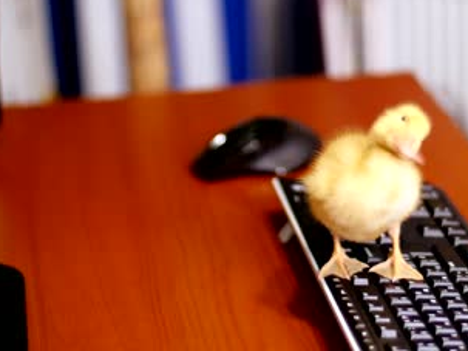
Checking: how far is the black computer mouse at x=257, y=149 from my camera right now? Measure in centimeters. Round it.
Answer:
roughly 159 cm
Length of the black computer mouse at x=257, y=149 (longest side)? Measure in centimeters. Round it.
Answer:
roughly 11 cm
